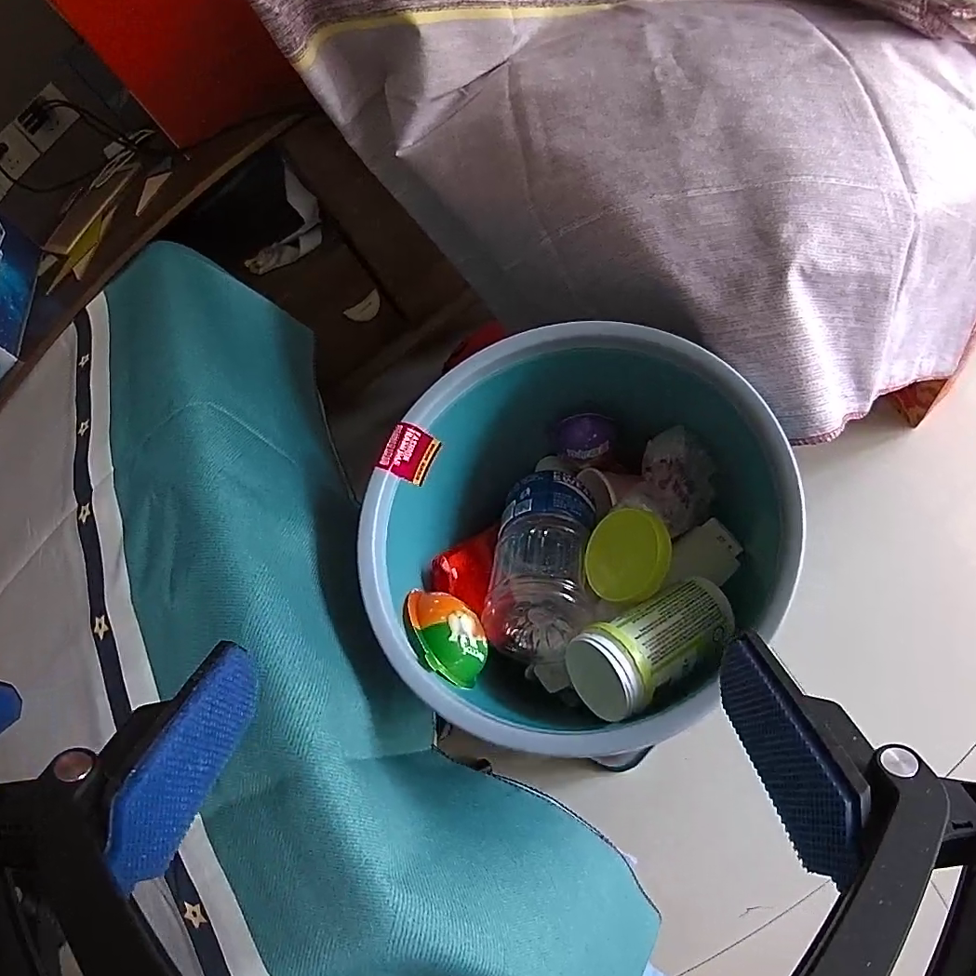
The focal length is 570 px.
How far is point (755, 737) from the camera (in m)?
0.090
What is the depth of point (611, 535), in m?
0.319
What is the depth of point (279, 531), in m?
0.309
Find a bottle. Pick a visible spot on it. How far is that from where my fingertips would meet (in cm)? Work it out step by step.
Where the fingertips would meet: pixel (494, 642), depth: about 12.9 cm
Bottle: pixel (541, 601), depth: about 31.4 cm
Forward = object depth - fingertip depth = 31.4 - 12.9 = 18.5 cm
Right of the fingertips: about 2.8 cm
Down from the fingertips: about 2.9 cm
Distance = sqrt(forward^2 + right^2 + down^2) = sqrt(18.5^2 + 2.8^2 + 2.9^2) = 18.9 cm
